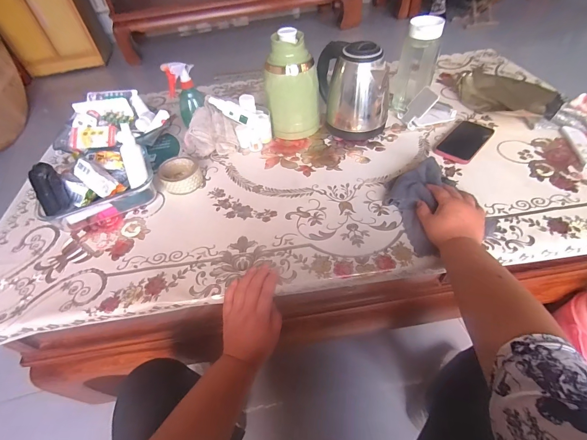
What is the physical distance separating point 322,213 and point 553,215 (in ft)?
1.413

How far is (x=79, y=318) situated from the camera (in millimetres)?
476

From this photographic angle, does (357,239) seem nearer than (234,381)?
No

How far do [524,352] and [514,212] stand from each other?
0.383 metres

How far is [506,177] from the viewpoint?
620mm

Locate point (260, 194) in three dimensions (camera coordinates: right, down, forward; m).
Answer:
(-0.071, -0.054, 0.635)

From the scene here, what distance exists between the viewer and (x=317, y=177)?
2.158ft

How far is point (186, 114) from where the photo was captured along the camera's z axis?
0.761m

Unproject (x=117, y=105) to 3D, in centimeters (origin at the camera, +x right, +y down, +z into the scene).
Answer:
(-43.9, -28.7, 73.5)

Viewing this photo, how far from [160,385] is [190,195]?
0.363 m

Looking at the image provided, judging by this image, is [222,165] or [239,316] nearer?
[239,316]

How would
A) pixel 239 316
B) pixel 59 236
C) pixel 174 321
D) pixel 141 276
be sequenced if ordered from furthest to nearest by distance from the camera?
pixel 174 321, pixel 59 236, pixel 141 276, pixel 239 316

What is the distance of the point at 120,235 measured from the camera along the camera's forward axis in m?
0.583

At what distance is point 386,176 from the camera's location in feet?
2.114

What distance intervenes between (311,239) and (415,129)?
43.0 cm

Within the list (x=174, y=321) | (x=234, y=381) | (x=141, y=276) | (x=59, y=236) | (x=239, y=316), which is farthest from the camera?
(x=174, y=321)

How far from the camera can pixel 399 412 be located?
810mm

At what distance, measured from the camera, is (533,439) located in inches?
8.65

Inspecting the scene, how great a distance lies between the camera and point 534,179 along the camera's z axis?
0.614 metres

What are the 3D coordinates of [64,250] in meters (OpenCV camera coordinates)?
(-0.446, 0.059, 0.570)

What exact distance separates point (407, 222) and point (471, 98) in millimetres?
478

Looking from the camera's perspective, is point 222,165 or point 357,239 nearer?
point 357,239

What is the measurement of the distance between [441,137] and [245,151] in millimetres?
480
